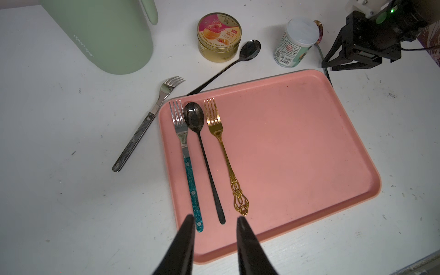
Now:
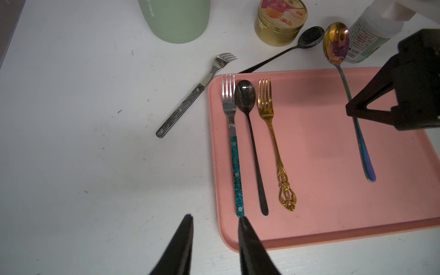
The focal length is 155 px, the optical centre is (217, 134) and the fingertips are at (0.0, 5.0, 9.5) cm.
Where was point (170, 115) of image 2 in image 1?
[124, 148]
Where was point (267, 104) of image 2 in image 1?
[215, 121]
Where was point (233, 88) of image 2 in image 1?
[181, 111]
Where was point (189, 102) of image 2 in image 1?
[141, 132]
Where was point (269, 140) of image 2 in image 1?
[220, 154]
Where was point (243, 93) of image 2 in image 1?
[190, 115]
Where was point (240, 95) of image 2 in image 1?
[188, 118]
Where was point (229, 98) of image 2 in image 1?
[178, 122]
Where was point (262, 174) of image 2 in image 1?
[217, 187]
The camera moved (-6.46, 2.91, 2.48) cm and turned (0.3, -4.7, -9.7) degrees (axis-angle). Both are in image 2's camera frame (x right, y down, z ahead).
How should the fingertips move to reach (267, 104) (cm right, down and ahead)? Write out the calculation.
In image 1: (215, 121)
Lens distortion: small
With the camera's turn undone = (215, 121) rotated by (-0.3, 4.7, 9.7) degrees = (230, 123)
Disparity in x = 230 - 267 = -37 px
Pixels from centre = 230 - 217 = 13 px
Depth = (focal length · move right - pixels from centre · move ahead) / disparity = (155 · (-6.46) - 13 · 2.48) / (-37) = (-1001.3 - 32.24) / (-37) = -1033.54 / (-37) = 27.9 cm
Right of the camera ≈ 9.0 cm
Down from the camera ≈ -5.0 cm
Offset = (right, down, depth) - fingertips = (9.0, -5.0, 27.9) - (0.0, 5.0, 9.5) = (9.0, -10.0, 18.4) cm
Between the fingers? no
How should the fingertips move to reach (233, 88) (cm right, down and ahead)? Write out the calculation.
In image 1: (181, 111)
Lens distortion: small
With the camera's turn undone = (181, 111) rotated by (-0.3, 4.7, 9.7) degrees = (198, 108)
Disparity in x = 198 - 233 = -35 px
Pixels from centre = 198 - 217 = -19 px
Depth = (focal length · move right - pixels from centre · move ahead) / disparity = (155 · (-6.46) - (-19) · 2.48) / (-35) = (-1001.3 - (-47.12)) / (-35) = -954.18 / (-35) = 27.3 cm
Right of the camera ≈ 2.8 cm
Down from the camera ≈ -7.6 cm
Offset = (right, down, depth) - fingertips = (2.8, -7.6, 27.3) - (0.0, 5.0, 9.5) = (2.8, -12.6, 17.8) cm
Between the fingers? no
